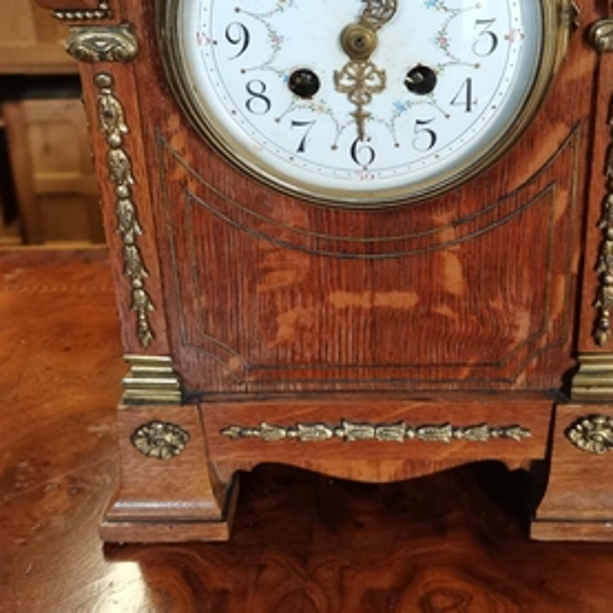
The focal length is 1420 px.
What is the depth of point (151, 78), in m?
0.644
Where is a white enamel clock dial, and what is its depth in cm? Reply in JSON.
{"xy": [359, 5], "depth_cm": 62.1}
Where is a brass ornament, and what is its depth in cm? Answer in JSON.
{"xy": [377, 432], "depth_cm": 70.3}
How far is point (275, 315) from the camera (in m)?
0.688
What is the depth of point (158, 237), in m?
0.675
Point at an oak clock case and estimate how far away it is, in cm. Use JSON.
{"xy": [366, 82], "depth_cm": 63.4}
